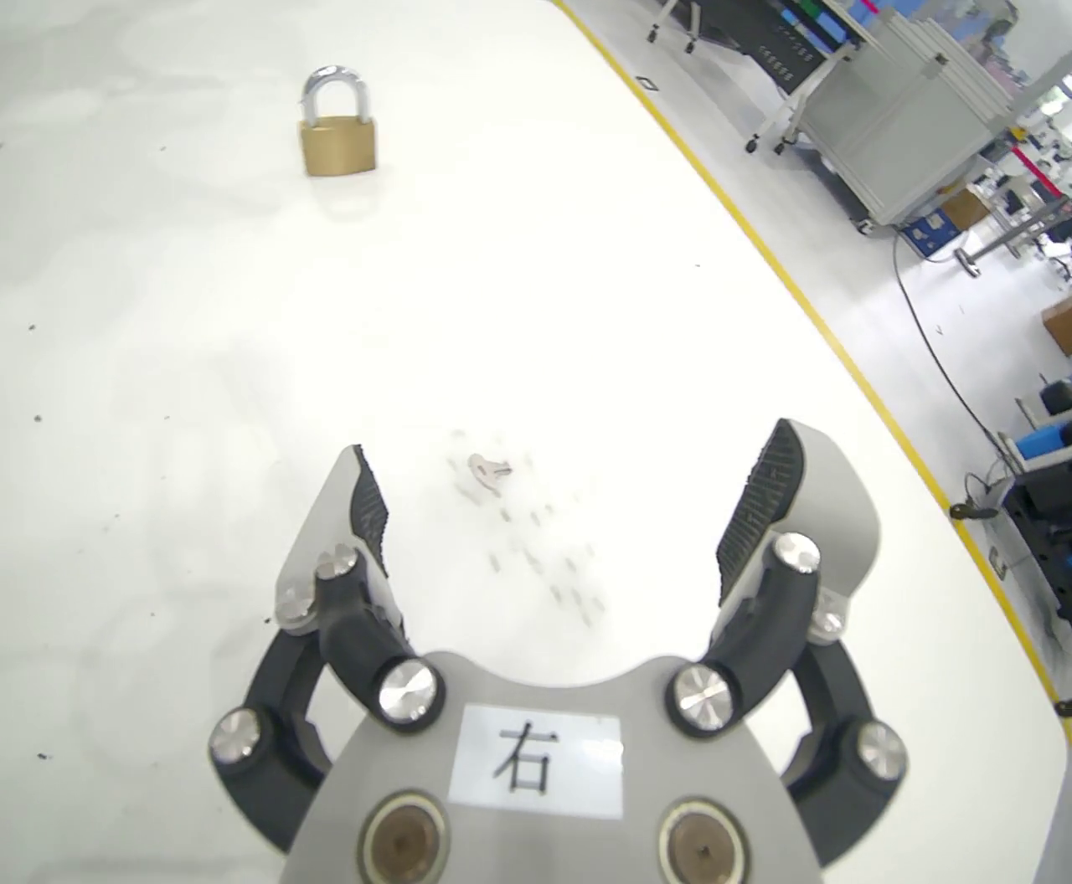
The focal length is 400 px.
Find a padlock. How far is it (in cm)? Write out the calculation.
Pixel: (337, 138)
Edge pixels: (299, 126), (371, 115)
Span in pixels = √((371 - 299)² + (126 - 115)²) = 73 px
Physical span ≈ 4.3 cm
Distance from the camera = focal length × physical span / span in pixels = 400 × 4.3 / 73 = 23.6 cm
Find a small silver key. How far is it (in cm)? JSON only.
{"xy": [487, 470], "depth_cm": 20.5}
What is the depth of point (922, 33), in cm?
185.2
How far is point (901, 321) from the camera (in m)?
2.08
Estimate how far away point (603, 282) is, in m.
0.29
